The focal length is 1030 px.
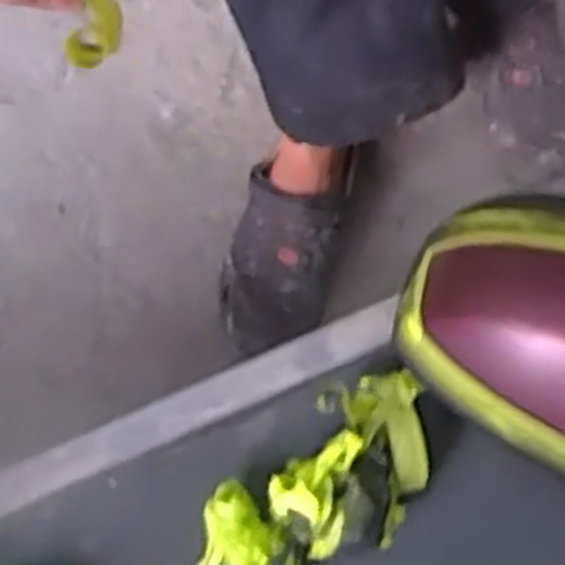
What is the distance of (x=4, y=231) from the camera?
1.061 metres

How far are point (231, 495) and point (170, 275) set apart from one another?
1.451ft

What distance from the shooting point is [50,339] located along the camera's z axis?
39.79 inches

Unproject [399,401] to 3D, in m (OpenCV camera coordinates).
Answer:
(0.068, 0.069, 0.598)

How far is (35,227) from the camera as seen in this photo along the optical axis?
3.477 ft

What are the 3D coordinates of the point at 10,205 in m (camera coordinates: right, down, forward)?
(-0.283, -0.080, 1.071)

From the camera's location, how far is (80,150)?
1.086 meters

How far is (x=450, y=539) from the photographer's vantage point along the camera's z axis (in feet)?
2.196

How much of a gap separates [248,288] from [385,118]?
21.2 cm

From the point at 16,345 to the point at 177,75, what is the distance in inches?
13.01

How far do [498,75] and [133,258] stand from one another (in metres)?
0.405

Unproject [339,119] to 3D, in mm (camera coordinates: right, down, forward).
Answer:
(49, -139, 870)

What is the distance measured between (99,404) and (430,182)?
1.241 ft

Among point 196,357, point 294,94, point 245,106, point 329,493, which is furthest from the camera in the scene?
point 245,106

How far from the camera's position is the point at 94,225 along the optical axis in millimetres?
1058

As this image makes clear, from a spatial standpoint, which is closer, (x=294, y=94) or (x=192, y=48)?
(x=294, y=94)

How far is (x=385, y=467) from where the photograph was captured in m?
0.590

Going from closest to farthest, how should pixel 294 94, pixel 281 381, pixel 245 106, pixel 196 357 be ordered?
pixel 281 381 → pixel 294 94 → pixel 196 357 → pixel 245 106

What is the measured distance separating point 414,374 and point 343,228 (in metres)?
0.385

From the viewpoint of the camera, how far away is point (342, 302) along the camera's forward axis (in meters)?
0.964

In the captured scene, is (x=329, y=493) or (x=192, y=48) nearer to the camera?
(x=329, y=493)

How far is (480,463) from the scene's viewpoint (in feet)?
2.244

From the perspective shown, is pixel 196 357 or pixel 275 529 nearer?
pixel 275 529
